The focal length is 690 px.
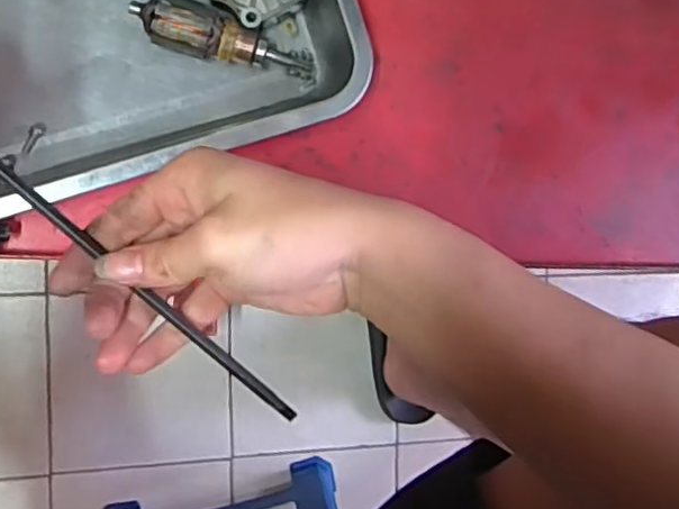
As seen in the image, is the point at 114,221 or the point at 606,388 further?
the point at 114,221

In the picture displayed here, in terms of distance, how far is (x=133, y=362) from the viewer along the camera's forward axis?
32.6cm

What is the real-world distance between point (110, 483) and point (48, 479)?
66mm

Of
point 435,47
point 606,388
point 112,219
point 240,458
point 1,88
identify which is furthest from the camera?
point 240,458

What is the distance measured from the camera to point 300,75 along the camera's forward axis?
46.7 centimetres

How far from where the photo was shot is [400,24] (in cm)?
49.0

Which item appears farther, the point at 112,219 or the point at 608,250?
the point at 608,250

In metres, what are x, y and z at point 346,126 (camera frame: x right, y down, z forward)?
(0.005, -0.091, 0.486)

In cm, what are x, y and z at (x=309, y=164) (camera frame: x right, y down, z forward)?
(-2.1, -6.4, 48.3)

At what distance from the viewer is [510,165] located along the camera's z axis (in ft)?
1.687

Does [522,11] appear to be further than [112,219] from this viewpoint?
Yes

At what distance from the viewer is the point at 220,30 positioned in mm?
433

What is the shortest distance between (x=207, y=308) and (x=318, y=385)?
0.503 metres

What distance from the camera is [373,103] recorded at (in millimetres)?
488

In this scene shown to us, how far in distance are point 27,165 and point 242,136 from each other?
13.9cm

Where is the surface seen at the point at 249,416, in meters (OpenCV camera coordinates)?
(-0.105, 0.185, 0.801)

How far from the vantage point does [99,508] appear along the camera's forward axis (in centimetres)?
76.8

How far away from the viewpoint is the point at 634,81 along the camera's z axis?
1.744ft

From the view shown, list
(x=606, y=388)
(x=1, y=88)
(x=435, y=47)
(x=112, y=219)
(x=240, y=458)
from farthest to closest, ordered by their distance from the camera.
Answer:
(x=240, y=458)
(x=435, y=47)
(x=1, y=88)
(x=112, y=219)
(x=606, y=388)

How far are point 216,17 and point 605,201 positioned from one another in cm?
31.3

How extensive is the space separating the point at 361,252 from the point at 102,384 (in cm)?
56.2

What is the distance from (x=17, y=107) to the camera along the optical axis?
43.1 centimetres

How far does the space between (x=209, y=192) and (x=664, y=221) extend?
0.389 meters
